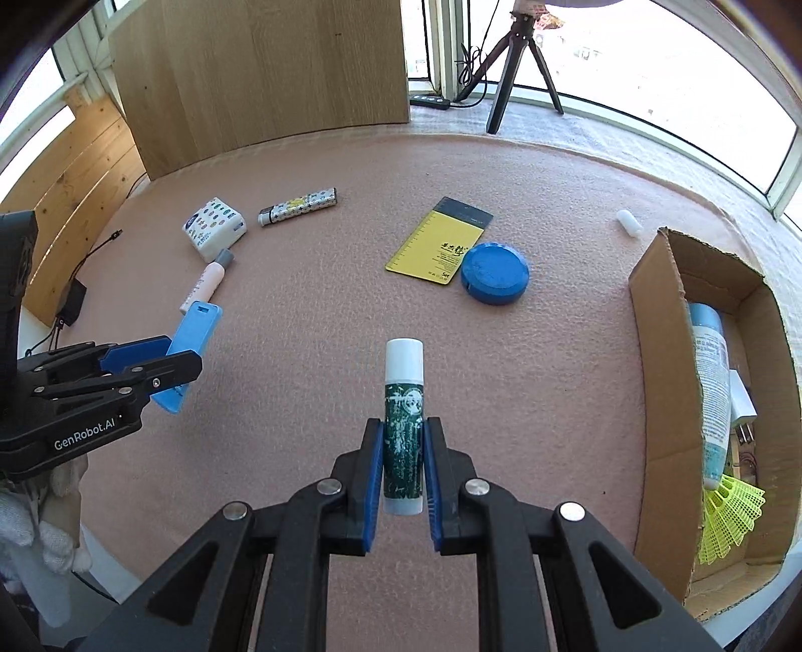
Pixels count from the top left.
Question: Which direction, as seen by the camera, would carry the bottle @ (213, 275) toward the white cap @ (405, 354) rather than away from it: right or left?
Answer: right

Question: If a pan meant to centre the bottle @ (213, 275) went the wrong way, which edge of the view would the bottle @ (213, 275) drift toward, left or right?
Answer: left

